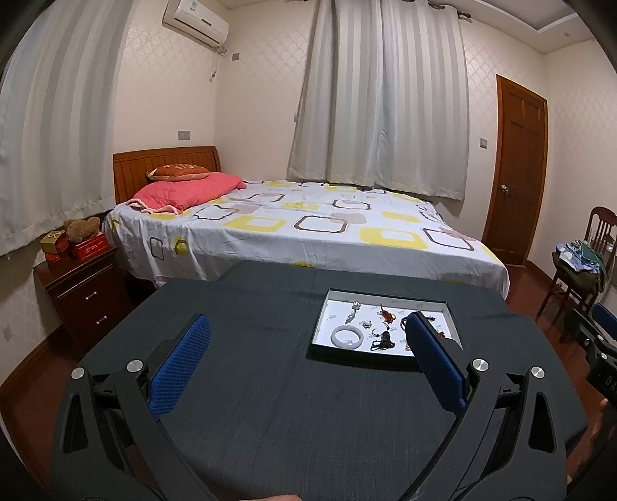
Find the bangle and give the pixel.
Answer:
(348,336)

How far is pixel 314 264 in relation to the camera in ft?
2.774

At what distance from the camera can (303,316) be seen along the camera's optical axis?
0.553 m

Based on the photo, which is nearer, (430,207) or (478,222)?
(430,207)

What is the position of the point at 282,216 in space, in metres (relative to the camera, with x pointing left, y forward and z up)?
(0.127, 1.123, 0.154)

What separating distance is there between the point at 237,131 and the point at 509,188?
2.886m

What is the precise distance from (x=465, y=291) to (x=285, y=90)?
7.235 ft

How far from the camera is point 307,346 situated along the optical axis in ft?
1.512

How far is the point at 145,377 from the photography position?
0.060 m

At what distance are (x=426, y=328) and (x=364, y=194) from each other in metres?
1.838

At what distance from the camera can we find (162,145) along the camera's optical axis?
5.082 feet

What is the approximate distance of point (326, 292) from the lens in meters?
0.604

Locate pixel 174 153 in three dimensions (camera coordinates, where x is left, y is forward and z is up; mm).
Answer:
(1117, 1642, 793)

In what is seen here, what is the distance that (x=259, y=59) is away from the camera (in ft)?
5.945

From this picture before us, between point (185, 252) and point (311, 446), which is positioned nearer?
point (311, 446)

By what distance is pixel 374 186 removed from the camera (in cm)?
209.8

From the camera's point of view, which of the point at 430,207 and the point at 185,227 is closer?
the point at 185,227

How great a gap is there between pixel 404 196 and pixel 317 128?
988 millimetres

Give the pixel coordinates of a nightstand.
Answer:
(83, 285)
